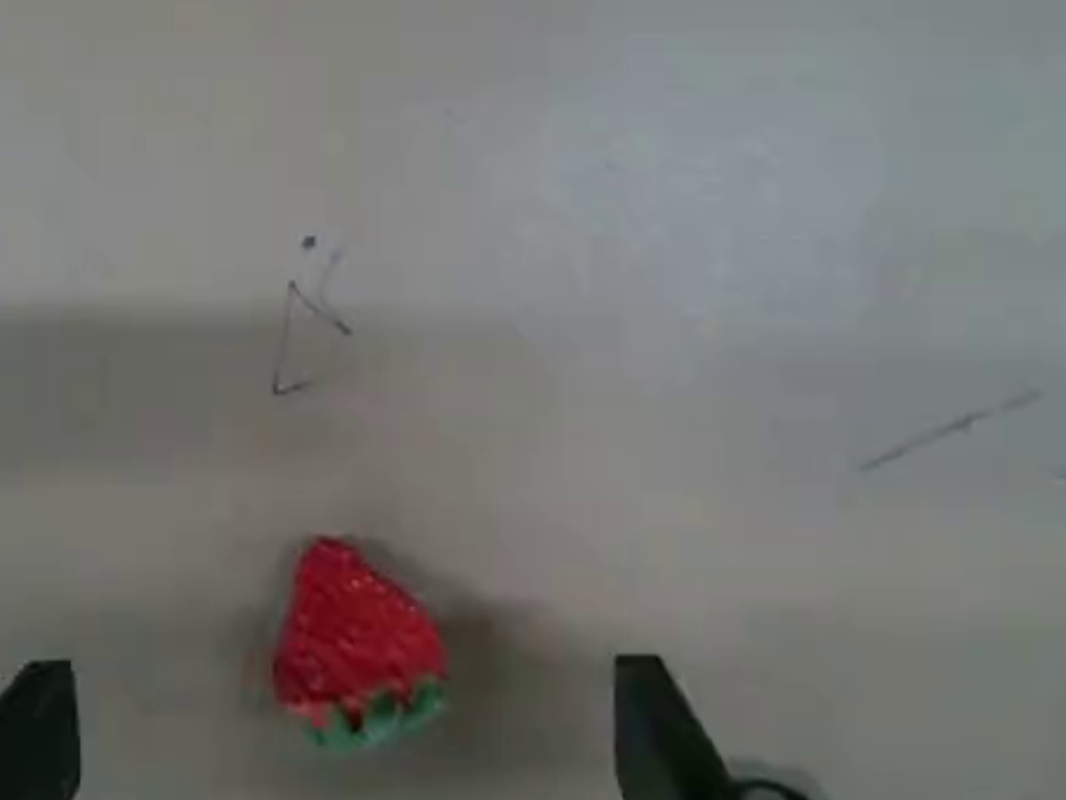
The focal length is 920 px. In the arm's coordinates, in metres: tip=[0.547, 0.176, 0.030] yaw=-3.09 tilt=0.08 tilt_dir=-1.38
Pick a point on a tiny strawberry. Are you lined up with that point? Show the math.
Tiny strawberry: at (354, 645)
Where the gripper would land: (355, 654)
Gap right in the image ≈ -0.001 m
Gap up in the image ≈ 0.001 m
Image right, in the arm's axes = (cos(yaw), sin(yaw)) = (cos(-3.09), sin(-3.09)) = (-0.999, -0.052)
Image up, in the arm's axes = (-sin(yaw), cos(yaw)) = (0.052, -0.999)
Move = gap right × image right + gap up × image up = -0.001 × (-0.999, -0.052) + 0.001 × (0.052, -0.999) = (0.001, -0.001) m
Goal = tip + move = (0.547, 0.176) + (0.001, -0.001) = (0.548, 0.175) m
Length of the move = √(0.001² + (-0.001)²) = 0.001 m
Lined up (within 0.02 m)? 0.001 < 0.02, so yes
